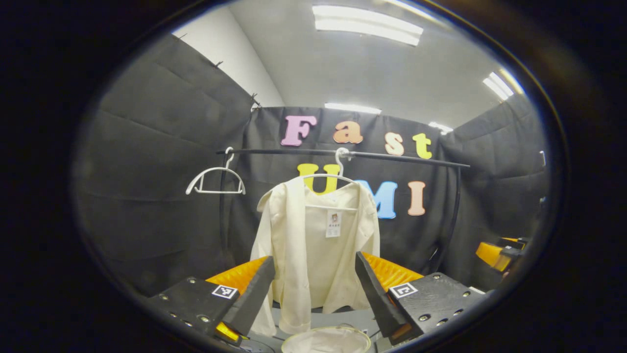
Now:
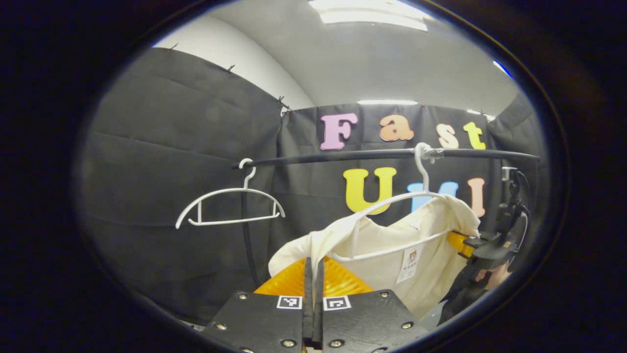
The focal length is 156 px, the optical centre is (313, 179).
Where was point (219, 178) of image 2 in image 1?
[192, 161]
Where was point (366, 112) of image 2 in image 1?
[326, 116]
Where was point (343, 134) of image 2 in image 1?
[302, 133]
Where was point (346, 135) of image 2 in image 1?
[304, 134]
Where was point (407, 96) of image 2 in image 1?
[373, 105]
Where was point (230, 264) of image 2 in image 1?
[198, 242]
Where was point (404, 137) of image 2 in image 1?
[353, 141]
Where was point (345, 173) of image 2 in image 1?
[299, 166]
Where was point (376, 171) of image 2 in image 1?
[325, 167]
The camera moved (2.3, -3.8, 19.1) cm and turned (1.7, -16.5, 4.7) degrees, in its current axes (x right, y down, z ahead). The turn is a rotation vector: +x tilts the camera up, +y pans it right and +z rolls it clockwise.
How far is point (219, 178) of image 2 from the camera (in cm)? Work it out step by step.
Match in image 1: (192, 161)
Lens distortion: too large to triangulate
Depth ≈ 77.1 cm
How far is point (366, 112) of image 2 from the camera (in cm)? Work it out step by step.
Match in image 1: (326, 116)
Lens distortion: too large to triangulate
Depth ≈ 107.0 cm
